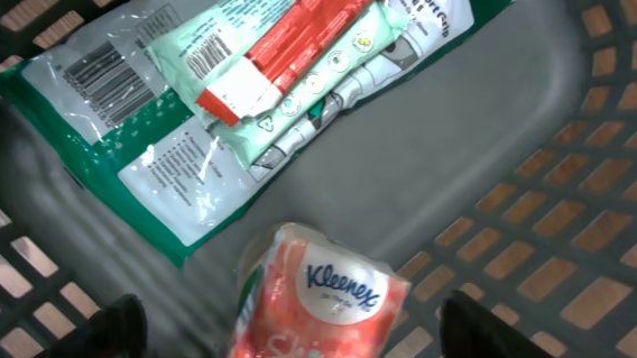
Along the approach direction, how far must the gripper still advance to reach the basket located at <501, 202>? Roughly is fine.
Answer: about 5 inches
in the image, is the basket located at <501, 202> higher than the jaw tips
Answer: yes
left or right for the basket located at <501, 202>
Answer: right
